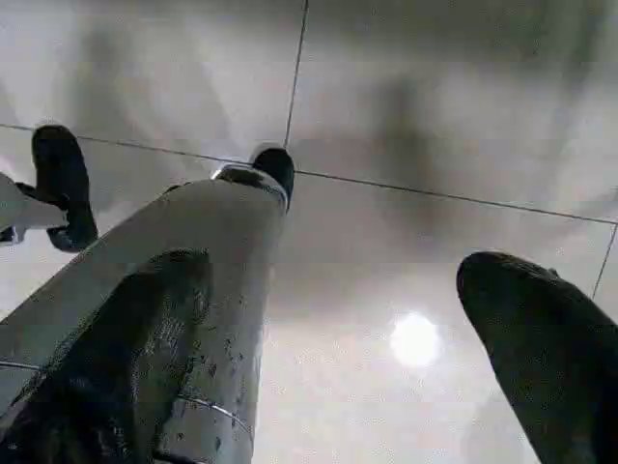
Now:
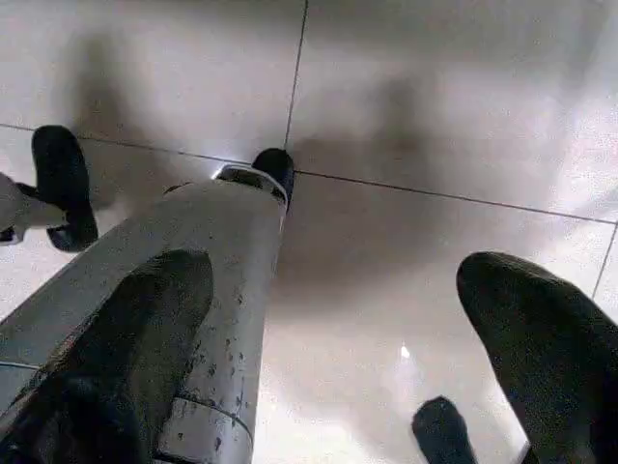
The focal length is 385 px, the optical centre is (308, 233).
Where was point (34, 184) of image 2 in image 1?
[34, 184]
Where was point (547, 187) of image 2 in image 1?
[546, 187]
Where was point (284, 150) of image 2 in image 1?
[284, 150]
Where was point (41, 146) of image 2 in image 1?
[40, 146]
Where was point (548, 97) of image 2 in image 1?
[548, 97]
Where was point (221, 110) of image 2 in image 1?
[221, 110]
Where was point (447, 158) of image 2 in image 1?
[447, 158]
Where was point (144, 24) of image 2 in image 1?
[144, 24]
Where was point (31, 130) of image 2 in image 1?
[31, 130]
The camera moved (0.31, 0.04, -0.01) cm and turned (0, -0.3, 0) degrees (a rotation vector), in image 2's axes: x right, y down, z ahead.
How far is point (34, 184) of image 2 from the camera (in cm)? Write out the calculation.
In image 1: (34, 184)
Lens distortion: small
Without the rotation = (34, 184) rotated by (0, 0.3, 0) degrees = (37, 184)
Shift in x = 37 − 34 = 3 px, too small to triangulate
Depth ≈ 55.9 cm
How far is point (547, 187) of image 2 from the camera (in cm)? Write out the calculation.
In image 1: (546, 187)
Lens distortion: small
Without the rotation = (546, 187) rotated by (0, 0.3, 0) degrees = (549, 187)
Shift in x = 549 − 547 = 2 px, too small to triangulate
Depth ≈ 55.6 cm
